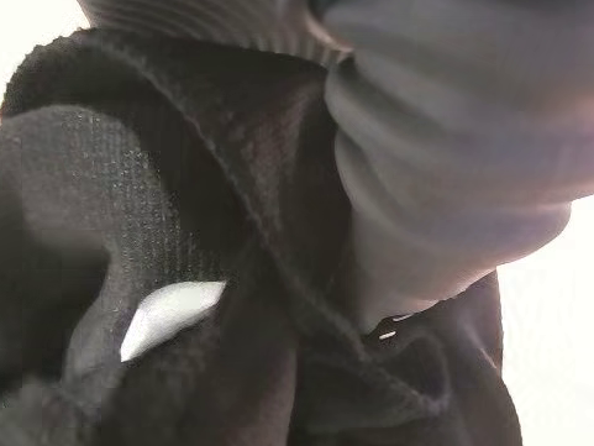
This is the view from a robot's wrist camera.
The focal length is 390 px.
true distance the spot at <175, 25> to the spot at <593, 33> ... 59 millimetres
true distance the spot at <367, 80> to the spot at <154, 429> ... 61 millimetres
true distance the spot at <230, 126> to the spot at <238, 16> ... 16 millimetres
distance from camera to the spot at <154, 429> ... 49 millimetres
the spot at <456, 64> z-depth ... 56 millimetres
